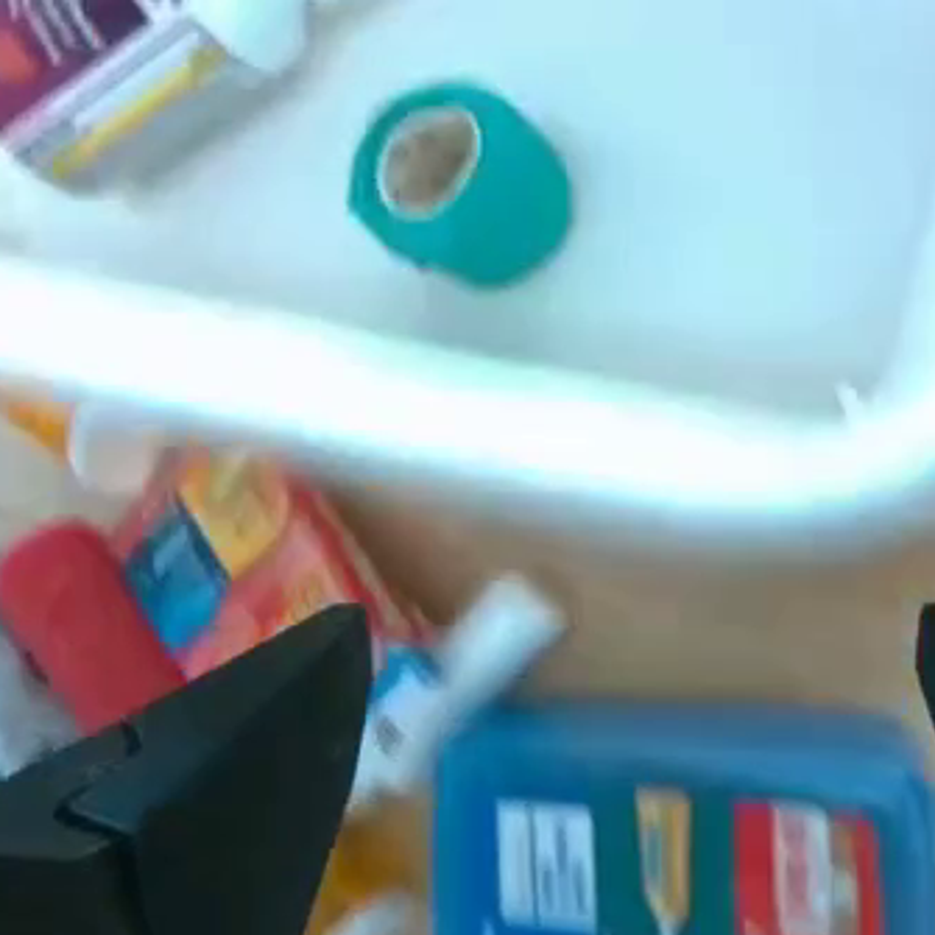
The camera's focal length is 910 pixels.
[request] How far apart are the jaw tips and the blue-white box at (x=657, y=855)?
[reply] roughly 6 inches
